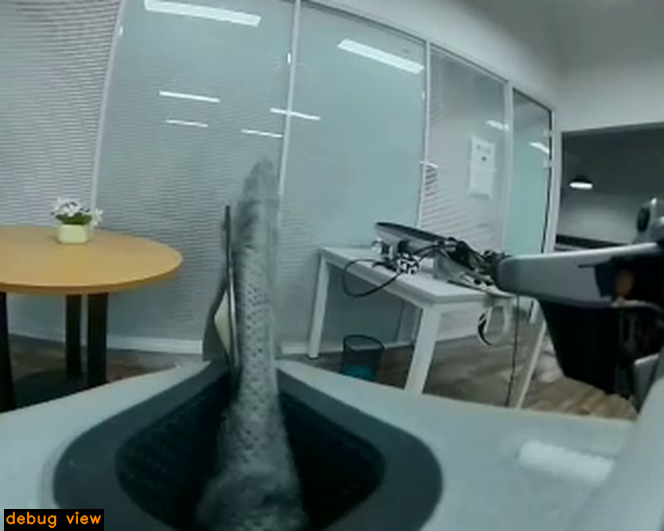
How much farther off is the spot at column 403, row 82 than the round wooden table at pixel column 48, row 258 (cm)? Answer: Approximately 139 centimeters.
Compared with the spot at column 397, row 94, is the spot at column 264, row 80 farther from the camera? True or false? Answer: False.
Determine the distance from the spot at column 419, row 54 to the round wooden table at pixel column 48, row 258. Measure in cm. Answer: Approximately 270 centimeters.
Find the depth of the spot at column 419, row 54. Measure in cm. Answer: Approximately 212 centimeters.
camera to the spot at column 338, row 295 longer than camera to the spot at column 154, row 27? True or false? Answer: True.
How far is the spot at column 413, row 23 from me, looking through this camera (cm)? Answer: Approximately 205 centimeters.
